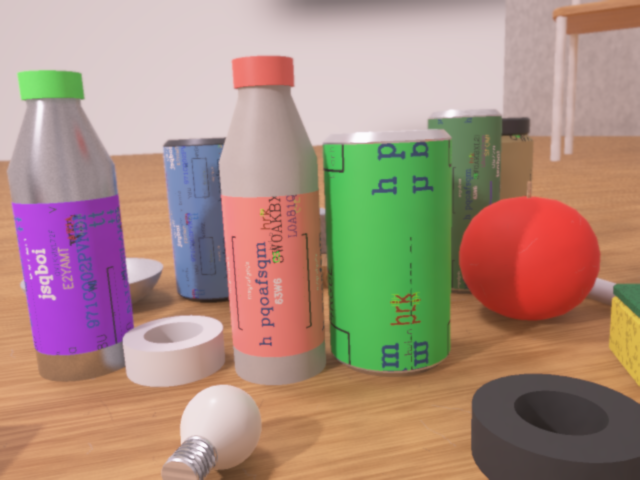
The can located at (389,249) is less than 10 cm from camera, true? (yes/no)
no
please estimate depth for the bulb located at (214,433)
Answer in a sentence.
I'd say 18.7 cm.
How far off is the spot at pixel (272,207) from whoever took this picture? Answer in a sentence.
It's about 25.1 cm away.
Looking at this photo, what's the depth of the bottle located at (272,228)? Answer in a sentence.
The camera is 25.3 cm from the bottle located at (272,228).
